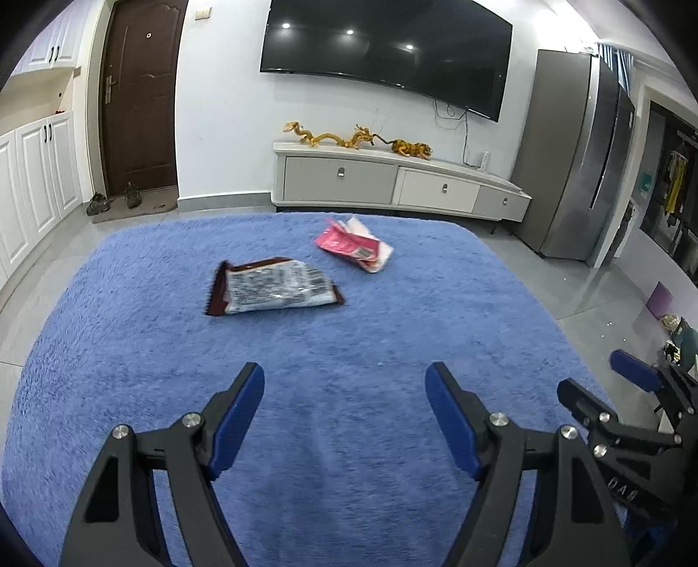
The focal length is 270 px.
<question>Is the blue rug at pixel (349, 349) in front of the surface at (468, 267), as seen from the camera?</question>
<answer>Yes.</answer>
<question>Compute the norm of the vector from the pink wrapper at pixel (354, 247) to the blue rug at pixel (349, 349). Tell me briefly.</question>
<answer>It's about 4.7in.</answer>
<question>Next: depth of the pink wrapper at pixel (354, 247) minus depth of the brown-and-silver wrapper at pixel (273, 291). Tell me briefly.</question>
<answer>The pink wrapper at pixel (354, 247) sits 2.9in further back.</answer>
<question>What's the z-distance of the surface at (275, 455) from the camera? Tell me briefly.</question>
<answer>Looks like 5.0in.</answer>
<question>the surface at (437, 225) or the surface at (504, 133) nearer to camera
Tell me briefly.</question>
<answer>I'd say the surface at (437, 225).</answer>
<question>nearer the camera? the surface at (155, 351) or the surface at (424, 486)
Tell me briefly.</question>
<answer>The surface at (424, 486) sits closer.</answer>
